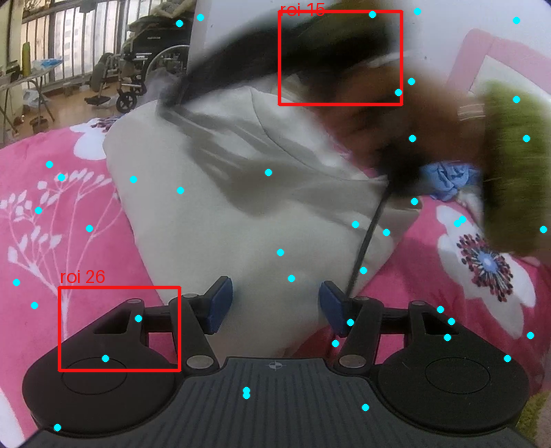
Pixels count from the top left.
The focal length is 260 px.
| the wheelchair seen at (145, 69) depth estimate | 1192 millimetres |
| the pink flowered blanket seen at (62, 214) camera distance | 178 millimetres |
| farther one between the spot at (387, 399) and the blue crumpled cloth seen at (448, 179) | the blue crumpled cloth seen at (448, 179) |
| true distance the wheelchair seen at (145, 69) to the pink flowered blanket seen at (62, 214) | 1506 millimetres |
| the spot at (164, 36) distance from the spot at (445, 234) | 1641 millimetres |
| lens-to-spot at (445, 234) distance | 290 millimetres |
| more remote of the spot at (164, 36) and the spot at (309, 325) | the spot at (164, 36) |
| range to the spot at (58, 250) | 155 millimetres |
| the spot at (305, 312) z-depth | 146 millimetres |
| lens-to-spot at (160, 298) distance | 160 millimetres |
